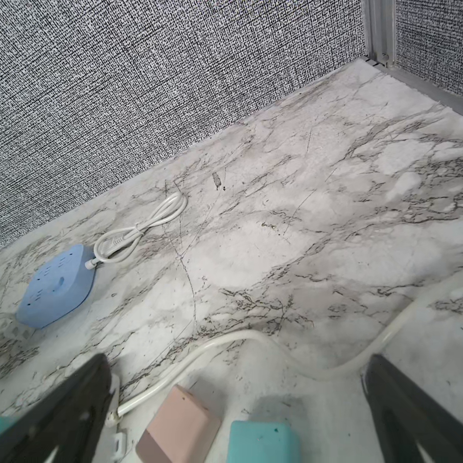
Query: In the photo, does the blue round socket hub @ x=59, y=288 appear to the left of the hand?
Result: yes
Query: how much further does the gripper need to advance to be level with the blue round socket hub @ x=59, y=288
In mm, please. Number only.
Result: 213
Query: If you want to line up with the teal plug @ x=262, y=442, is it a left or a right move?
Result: right
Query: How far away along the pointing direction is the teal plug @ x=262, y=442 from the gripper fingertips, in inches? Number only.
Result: 0.9
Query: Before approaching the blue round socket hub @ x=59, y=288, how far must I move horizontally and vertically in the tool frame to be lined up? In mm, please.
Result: left 250; down 141
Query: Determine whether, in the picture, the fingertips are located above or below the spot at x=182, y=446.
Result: above
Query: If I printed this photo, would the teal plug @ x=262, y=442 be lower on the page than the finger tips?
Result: yes
